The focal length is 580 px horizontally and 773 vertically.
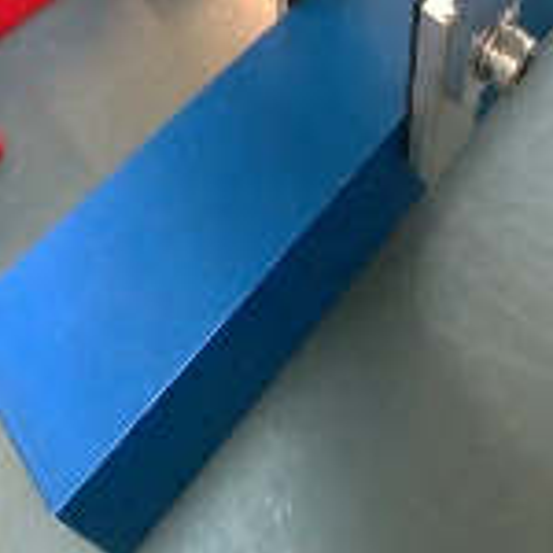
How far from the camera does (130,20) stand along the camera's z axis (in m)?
0.19

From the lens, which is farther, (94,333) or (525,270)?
(525,270)

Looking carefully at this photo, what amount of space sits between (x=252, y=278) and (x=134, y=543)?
50mm

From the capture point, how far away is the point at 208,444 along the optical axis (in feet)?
0.45

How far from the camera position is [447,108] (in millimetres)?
132

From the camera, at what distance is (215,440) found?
0.14m

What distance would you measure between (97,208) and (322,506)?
0.240ft

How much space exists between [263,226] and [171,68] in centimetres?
7.1

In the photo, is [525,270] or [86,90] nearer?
[525,270]

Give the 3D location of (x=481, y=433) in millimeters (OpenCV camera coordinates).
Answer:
(49, 28, 137)

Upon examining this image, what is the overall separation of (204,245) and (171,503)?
0.04 metres

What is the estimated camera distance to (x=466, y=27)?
11.4cm

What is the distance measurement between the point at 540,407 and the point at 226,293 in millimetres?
79

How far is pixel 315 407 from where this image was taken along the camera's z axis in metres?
0.14

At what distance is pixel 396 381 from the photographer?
0.468 ft

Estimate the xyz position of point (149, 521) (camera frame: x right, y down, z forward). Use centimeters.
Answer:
(-2.7, 4.0, 13.3)

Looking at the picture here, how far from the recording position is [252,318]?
13.4 cm

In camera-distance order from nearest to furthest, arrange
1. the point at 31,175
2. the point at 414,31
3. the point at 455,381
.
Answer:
the point at 414,31 < the point at 455,381 < the point at 31,175

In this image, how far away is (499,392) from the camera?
0.14 m

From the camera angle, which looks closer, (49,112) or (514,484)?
(514,484)

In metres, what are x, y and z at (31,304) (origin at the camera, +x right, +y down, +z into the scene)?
(-0.053, 0.004, 0.132)

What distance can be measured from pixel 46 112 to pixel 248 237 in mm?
84

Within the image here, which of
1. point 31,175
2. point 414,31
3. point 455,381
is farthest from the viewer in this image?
point 31,175
